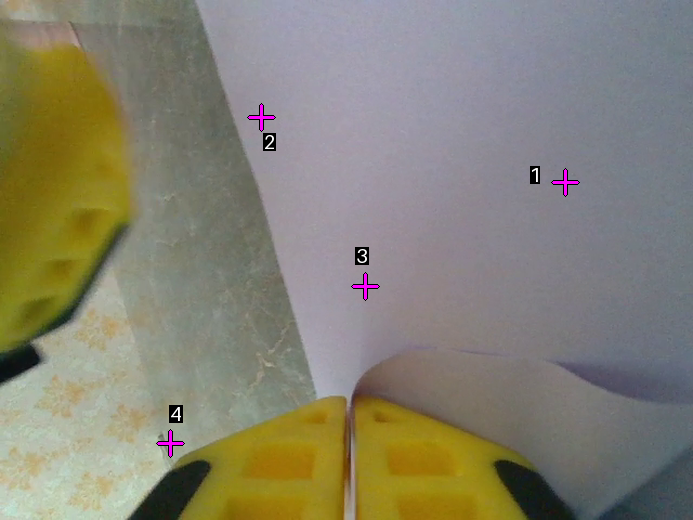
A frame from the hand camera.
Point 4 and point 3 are 50.9 cm apart.
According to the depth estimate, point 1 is 4.8 cm from the camera.
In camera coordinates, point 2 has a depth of 10.4 cm.
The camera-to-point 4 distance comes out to 49.5 cm.
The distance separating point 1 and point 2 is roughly 7.7 cm.
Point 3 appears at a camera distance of 8.7 cm.
